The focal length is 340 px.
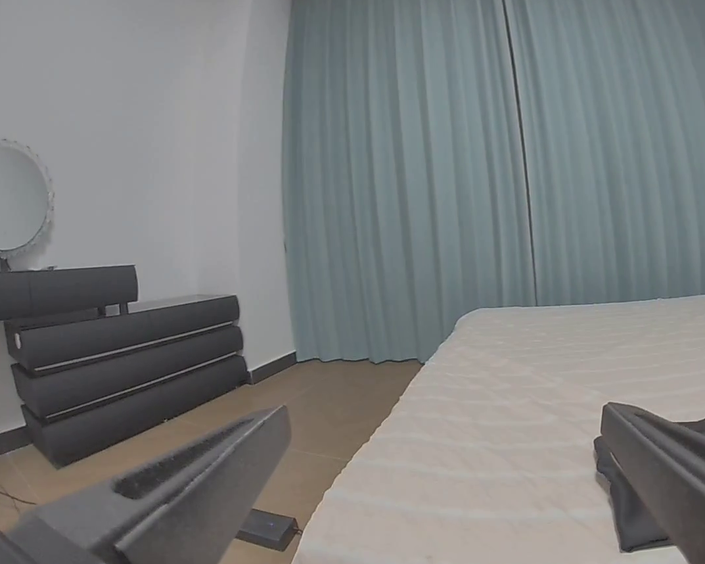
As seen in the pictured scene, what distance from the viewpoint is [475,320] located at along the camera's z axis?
4.562 feet

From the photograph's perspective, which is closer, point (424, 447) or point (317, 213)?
point (424, 447)

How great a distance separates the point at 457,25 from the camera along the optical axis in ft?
5.694

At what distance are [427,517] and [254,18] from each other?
2748 mm

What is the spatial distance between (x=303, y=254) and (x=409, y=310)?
82.4cm

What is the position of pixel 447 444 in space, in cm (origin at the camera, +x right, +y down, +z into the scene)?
(13.4, 25.3, 48.8)

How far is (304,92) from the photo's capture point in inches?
89.86

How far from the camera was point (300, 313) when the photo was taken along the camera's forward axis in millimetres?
2421

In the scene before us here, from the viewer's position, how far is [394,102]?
1978 mm

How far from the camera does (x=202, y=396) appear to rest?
5.833 feet

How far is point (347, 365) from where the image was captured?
2282 millimetres

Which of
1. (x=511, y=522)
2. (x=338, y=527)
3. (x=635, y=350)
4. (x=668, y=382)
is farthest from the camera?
(x=635, y=350)

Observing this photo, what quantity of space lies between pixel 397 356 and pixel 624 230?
1.544 m

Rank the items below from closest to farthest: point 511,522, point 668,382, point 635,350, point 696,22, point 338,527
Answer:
point 511,522 < point 338,527 < point 668,382 < point 635,350 < point 696,22

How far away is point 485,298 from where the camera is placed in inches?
71.79

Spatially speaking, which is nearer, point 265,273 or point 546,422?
point 546,422

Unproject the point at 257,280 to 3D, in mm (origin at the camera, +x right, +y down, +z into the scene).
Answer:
(-597, -5, 2187)

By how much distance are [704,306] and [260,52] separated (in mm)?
2939

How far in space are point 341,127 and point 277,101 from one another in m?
0.557

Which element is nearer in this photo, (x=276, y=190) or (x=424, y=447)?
(x=424, y=447)

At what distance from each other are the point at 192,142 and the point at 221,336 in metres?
1.267

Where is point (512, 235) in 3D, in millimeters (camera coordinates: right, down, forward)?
(871, -250, 1714)

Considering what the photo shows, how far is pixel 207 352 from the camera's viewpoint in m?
1.867
